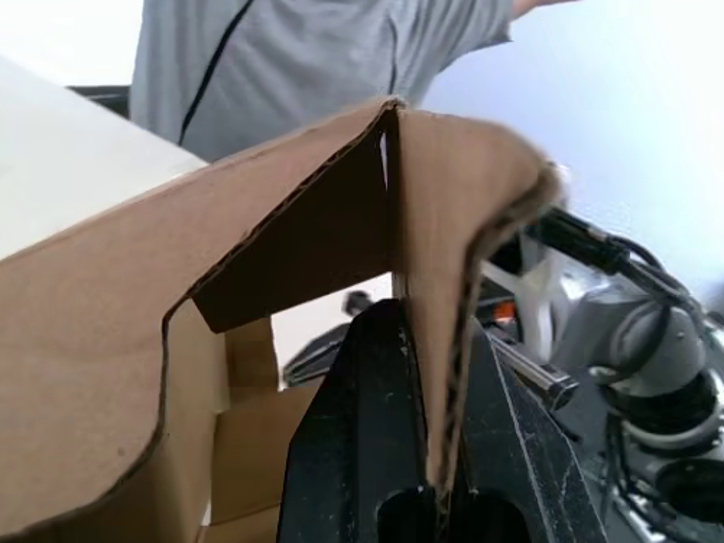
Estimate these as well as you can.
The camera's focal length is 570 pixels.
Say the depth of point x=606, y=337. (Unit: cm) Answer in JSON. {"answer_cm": 28.6}
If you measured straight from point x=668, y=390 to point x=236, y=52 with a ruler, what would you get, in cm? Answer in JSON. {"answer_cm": 70.6}
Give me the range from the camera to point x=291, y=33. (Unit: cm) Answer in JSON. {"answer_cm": 78.9}
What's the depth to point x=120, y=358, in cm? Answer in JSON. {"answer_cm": 6.7}
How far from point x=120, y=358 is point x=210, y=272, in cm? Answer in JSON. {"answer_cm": 1.5}
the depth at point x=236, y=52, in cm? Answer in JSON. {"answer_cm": 80.5}
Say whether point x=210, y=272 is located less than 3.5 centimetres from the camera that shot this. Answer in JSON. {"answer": false}
